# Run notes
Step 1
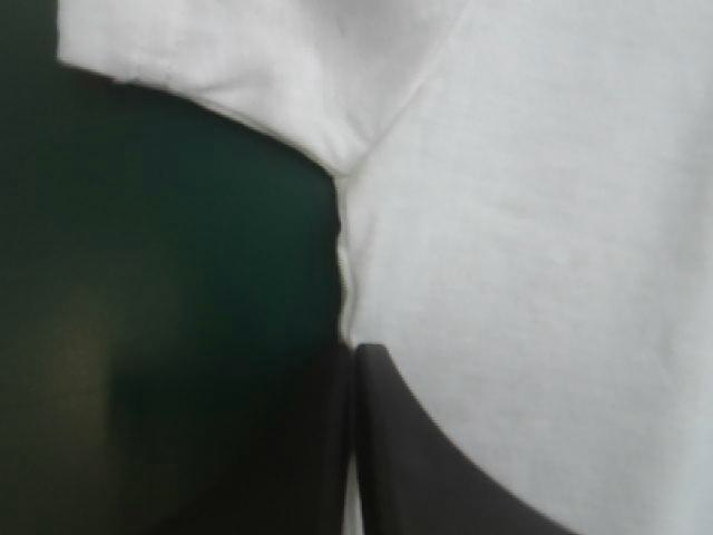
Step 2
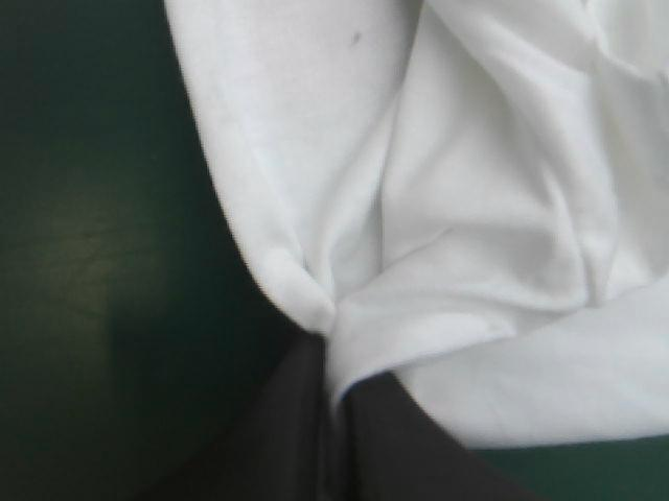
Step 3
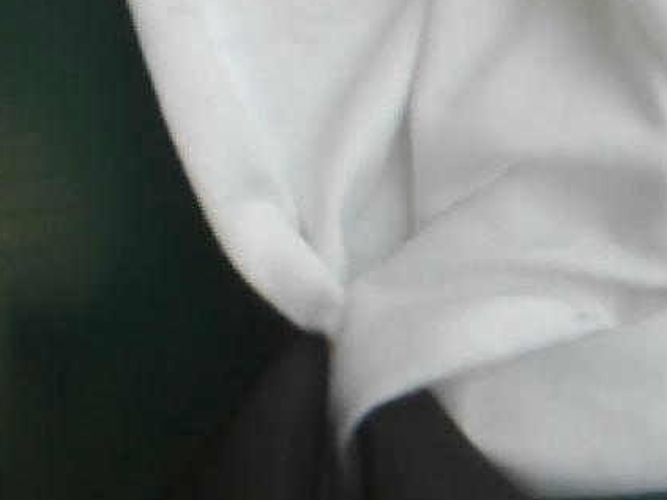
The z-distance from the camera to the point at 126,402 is 0.122 meters.
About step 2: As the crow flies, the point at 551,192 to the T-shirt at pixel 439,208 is 0.022 meters.
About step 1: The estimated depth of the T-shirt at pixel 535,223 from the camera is 0.127 meters.
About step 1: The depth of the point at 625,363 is 0.129 meters.
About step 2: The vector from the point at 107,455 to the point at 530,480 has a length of 0.099 meters.
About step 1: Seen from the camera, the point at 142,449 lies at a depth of 0.118 meters.
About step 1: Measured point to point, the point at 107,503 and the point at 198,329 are 0.041 meters apart.
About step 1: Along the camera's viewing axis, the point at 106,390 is 0.117 meters out.
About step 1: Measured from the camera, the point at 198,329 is 0.118 meters away.
